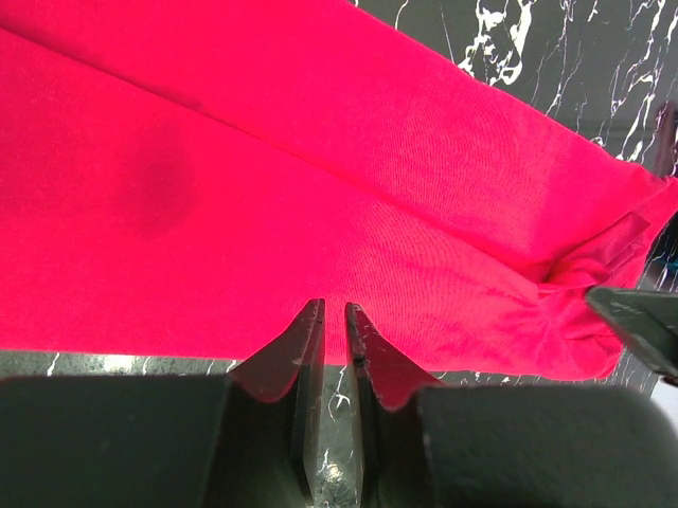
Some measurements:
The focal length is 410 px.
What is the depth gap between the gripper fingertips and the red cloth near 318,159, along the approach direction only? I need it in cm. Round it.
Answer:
9 centimeters.
